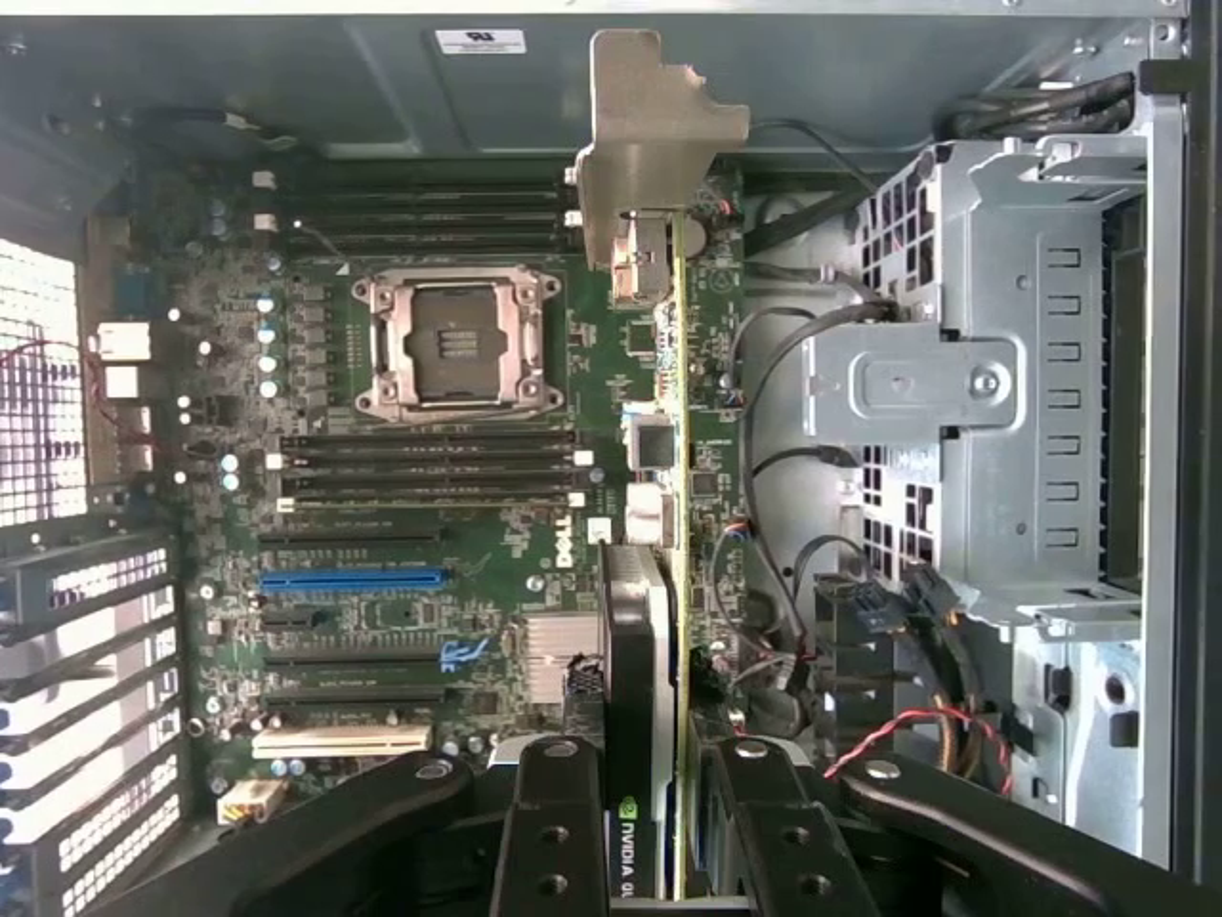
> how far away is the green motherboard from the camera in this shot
37.7 cm.
